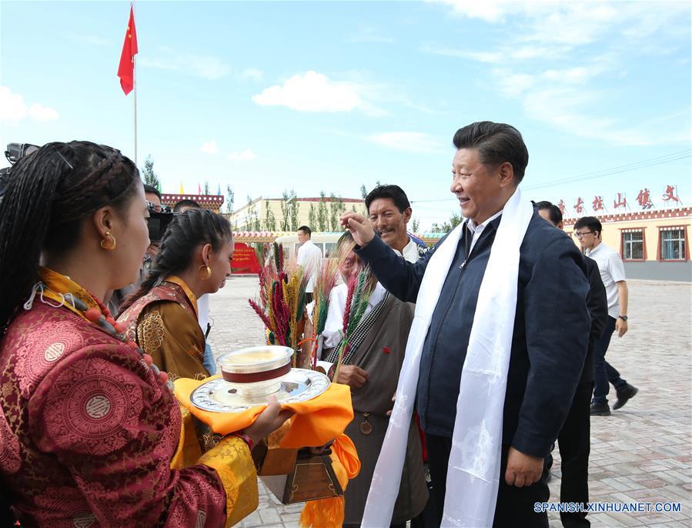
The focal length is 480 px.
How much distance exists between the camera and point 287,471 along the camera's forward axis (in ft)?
5.16

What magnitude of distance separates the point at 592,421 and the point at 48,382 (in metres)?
5.23

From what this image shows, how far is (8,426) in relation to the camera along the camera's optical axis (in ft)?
3.10

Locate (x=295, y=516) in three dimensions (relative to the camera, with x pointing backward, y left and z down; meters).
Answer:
(-3.24, 0.34, 1.70)

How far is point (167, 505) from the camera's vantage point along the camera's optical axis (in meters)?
1.05

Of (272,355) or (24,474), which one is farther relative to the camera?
(272,355)

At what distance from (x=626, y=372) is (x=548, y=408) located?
20.1 ft

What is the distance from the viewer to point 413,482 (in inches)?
99.5

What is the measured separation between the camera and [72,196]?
42.9 inches

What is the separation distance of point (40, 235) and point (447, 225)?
3884 cm

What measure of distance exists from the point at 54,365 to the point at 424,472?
2318 mm

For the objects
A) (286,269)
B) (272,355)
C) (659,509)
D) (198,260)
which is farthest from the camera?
(659,509)

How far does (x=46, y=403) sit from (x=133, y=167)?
2.02ft

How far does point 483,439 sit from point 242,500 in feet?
3.52

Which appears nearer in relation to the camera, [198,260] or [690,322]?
[198,260]

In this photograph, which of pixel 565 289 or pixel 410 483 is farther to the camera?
pixel 410 483

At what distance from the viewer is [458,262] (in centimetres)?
237

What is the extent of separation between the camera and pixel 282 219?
1855 inches

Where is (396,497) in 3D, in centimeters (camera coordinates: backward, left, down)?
(-236, -25, 115)

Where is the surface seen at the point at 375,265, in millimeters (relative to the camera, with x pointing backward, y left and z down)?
(-2484, -151, 10)

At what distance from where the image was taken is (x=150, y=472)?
1.01 m

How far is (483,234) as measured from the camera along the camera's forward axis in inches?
88.0

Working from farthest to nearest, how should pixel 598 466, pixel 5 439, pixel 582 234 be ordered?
pixel 582 234, pixel 598 466, pixel 5 439
